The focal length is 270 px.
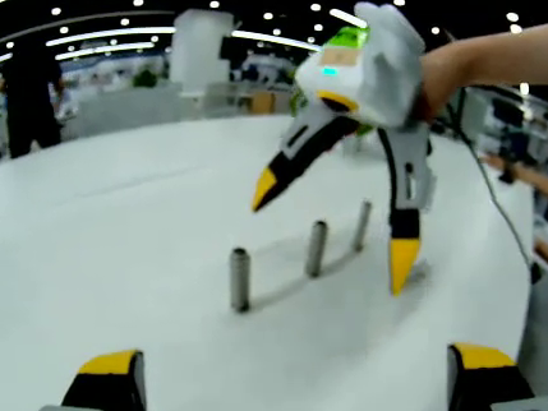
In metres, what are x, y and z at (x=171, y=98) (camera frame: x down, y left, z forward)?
(-0.442, 0.422, 1.002)

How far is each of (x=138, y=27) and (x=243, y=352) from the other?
6019 mm

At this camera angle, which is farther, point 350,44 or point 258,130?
point 258,130

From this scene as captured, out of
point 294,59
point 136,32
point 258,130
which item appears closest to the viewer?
point 258,130

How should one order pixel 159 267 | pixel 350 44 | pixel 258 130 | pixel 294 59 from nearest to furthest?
pixel 350 44 → pixel 159 267 → pixel 258 130 → pixel 294 59

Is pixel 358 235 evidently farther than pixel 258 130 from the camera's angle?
No

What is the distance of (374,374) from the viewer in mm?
157

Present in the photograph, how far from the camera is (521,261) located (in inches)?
11.35

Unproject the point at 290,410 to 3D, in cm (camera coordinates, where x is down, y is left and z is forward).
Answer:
(12.8, -0.8, 13.4)

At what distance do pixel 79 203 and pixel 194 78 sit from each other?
467.5 cm

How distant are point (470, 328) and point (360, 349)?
12.0 cm

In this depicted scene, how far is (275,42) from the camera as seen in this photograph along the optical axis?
16.548 feet

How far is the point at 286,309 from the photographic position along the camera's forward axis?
0.712 feet

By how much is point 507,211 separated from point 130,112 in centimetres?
125.6

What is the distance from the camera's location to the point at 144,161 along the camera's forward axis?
1.819 ft

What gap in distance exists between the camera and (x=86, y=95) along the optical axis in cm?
372.8

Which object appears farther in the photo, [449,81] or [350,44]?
[449,81]

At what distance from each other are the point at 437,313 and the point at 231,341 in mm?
191

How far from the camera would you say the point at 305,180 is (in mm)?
494

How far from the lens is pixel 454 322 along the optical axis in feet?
0.65

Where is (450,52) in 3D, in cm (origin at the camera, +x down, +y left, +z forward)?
(-13.5, -14.6, 16.8)

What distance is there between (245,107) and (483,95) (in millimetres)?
4318

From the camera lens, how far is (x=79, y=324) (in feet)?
0.56
